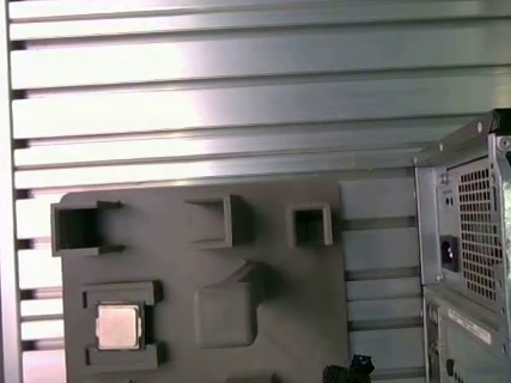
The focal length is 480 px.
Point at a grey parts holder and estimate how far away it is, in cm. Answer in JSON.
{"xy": [237, 317], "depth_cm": 23.0}
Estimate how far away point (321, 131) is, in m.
0.381
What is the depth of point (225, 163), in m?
0.380
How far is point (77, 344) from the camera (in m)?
0.364
